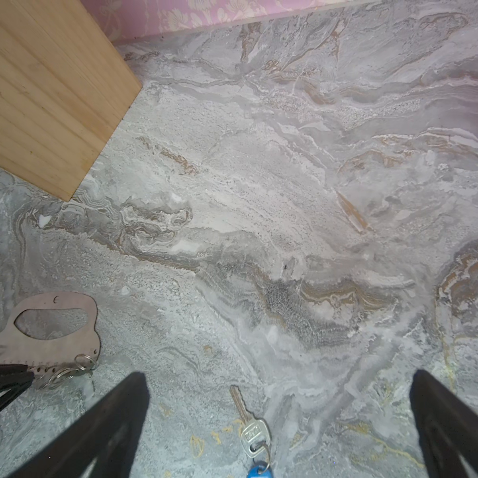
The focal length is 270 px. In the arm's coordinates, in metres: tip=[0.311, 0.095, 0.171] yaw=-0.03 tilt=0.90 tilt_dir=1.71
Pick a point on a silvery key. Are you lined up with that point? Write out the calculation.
Silvery key: at (255, 432)
Spot straight below the gripper: (311, 368)
Error right in the image ≈ -0.051 m
Error up in the image ≈ -0.047 m
Image right, in the arm's axes = (cos(yaw), sin(yaw)) = (cos(-0.03), sin(-0.03)) = (1.000, -0.030)
Image up, in the arm's axes = (-sin(yaw), cos(yaw)) = (0.030, 1.000)
Move = error right × image right + error up × image up = -0.051 × (1.000, -0.030) + (-0.047) × (0.030, 1.000) = (-0.052, -0.045) m
Target = tip + move = (0.311, 0.095) + (-0.052, -0.045) = (0.259, 0.050) m
Distance to move = √((-0.052)² + (-0.045)²) = 0.069 m
Lined up (within 0.02 m)? 0.069 ≥ 0.02, so no
